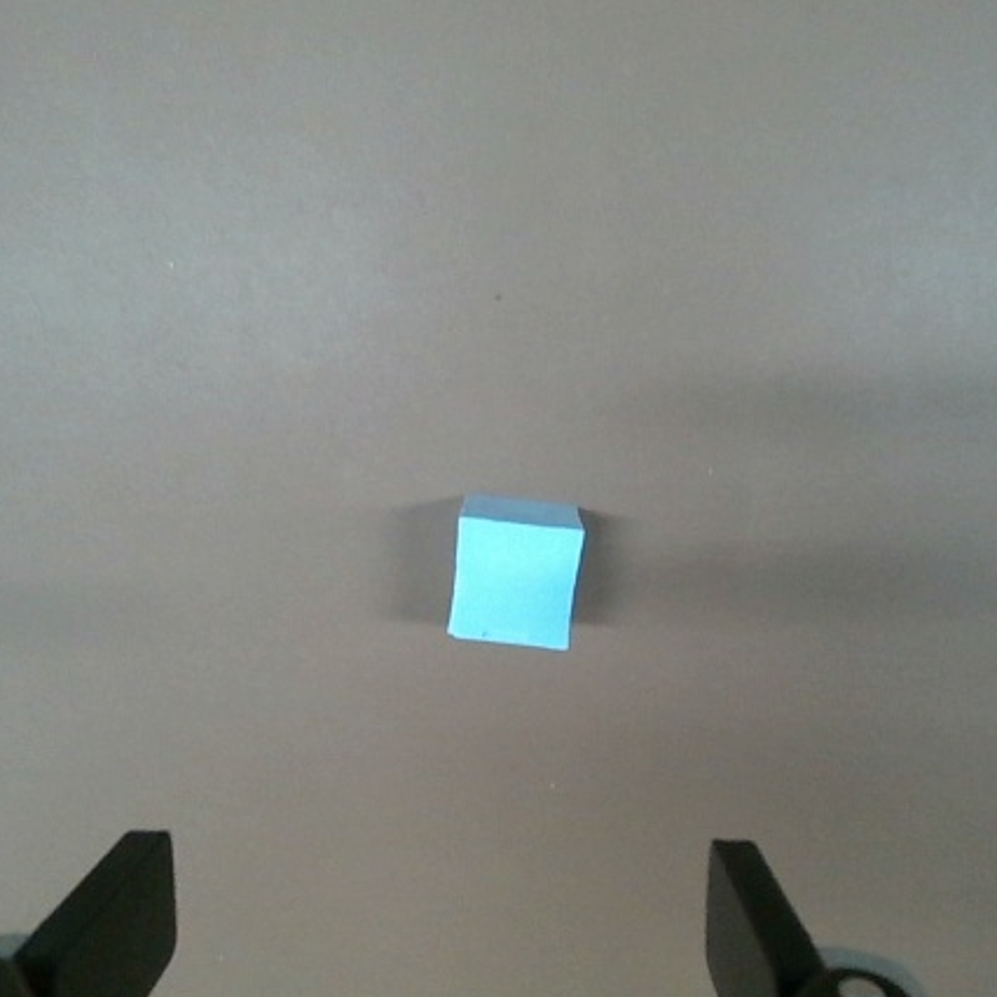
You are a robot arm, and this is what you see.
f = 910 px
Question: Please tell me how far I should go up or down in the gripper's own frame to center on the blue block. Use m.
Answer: Up by 0.039 m

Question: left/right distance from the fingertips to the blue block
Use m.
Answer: Right by 0.020 m

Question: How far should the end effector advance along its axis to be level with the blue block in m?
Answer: About 0.268 m

